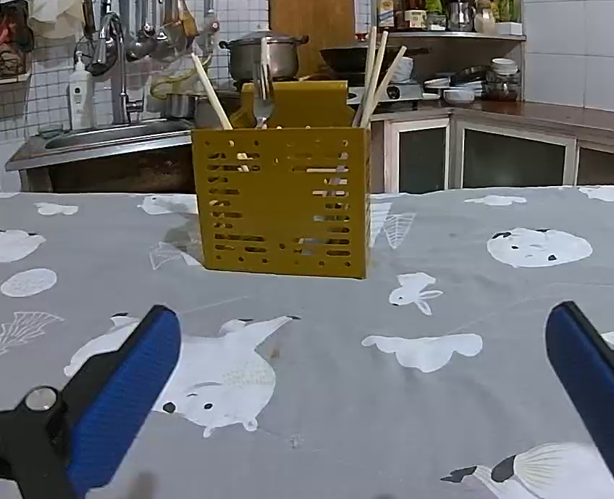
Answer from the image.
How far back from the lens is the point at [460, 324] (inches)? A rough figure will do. 12 in
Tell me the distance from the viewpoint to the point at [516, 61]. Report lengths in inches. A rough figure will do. 72 in
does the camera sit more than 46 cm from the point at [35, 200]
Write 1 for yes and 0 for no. 1
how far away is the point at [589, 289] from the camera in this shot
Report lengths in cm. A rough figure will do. 32 cm
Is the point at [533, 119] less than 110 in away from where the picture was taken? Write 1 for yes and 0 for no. 1
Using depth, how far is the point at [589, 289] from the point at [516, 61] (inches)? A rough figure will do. 76 in
